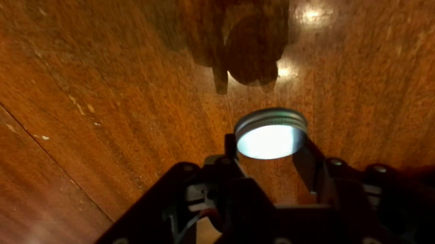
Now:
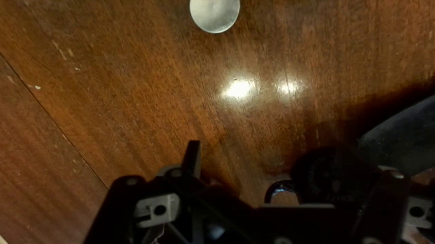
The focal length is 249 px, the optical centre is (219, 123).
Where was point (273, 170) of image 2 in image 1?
hidden
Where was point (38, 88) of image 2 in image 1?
[46, 138]
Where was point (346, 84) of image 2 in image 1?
[388, 157]
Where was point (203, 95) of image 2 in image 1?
hidden
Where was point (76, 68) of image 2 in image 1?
[95, 123]
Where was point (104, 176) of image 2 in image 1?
[112, 214]
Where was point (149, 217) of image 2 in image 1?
on the gripper
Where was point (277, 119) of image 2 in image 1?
hidden
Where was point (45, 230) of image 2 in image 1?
out of view
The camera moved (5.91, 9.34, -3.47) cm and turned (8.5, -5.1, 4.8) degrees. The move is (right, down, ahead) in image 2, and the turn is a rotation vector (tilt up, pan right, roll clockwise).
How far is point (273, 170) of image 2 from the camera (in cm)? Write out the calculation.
Match in image 1: hidden, so can't triangulate
Depth ≈ 31.9 cm
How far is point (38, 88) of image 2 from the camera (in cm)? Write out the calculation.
Match in image 1: (46, 138)
Lens distortion: small
Corrected for the turn = (46, 138) rotated by (-8.5, 5.1, -4.8) degrees = (77, 187)
Shift in y = 187 - 88 = 99 px
Pixels from centre = 187 - 123 = 64 px
Depth = (focal length * move down - pixels from centre * move ahead) / shift = (249 * 9.34 - 64 * (-3.47)) / 99 = (2325.66 - (-222.08)) / 99 = 2547.74 / 99 = 25.7 cm
